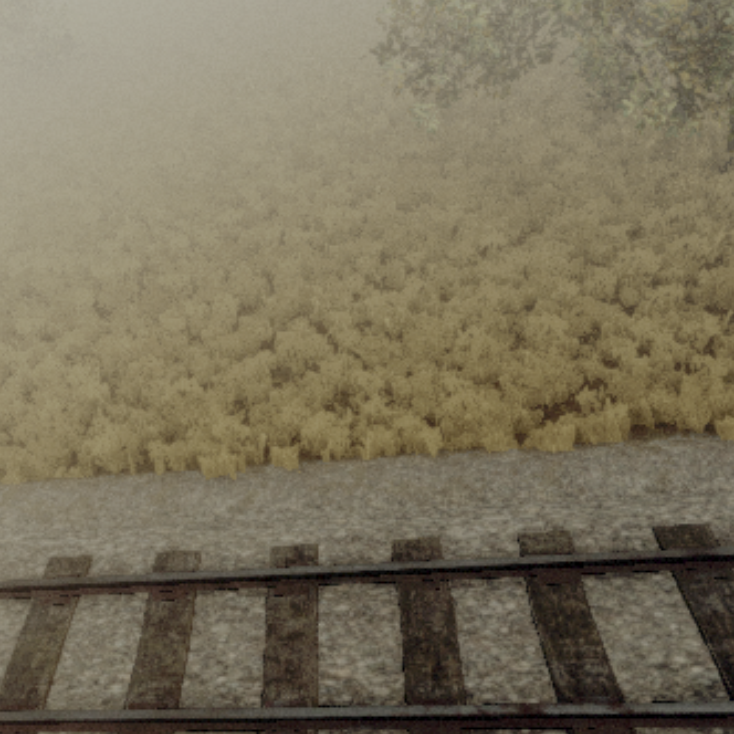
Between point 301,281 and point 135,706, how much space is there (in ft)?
27.8

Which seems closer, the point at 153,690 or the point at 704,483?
the point at 153,690

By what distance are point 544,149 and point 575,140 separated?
113 cm

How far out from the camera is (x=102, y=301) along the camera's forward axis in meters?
13.8

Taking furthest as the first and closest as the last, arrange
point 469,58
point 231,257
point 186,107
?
point 186,107 → point 469,58 → point 231,257

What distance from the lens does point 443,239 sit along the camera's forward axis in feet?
46.3

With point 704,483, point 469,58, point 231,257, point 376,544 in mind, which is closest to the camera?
point 376,544

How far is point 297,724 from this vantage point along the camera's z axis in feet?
21.9

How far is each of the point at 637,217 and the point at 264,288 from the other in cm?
716

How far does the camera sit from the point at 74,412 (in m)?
11.1

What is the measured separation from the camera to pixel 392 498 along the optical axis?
29.6ft

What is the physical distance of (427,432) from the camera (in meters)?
9.83

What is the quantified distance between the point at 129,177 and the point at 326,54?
34.9 ft

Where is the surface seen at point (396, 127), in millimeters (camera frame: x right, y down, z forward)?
(688, -6469, 19184)

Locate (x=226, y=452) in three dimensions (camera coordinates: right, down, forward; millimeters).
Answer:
(-2006, 1184, 9750)

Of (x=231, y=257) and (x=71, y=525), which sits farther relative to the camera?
(x=231, y=257)

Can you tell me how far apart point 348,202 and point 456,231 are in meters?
2.69

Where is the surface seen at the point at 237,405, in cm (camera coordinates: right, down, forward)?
(-198, 57, 1045)

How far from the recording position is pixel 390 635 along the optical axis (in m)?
7.43

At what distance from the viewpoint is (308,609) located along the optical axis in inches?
300

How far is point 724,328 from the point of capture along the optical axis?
39.0 feet

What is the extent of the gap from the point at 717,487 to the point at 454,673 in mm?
3942

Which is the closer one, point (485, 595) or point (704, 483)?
point (485, 595)
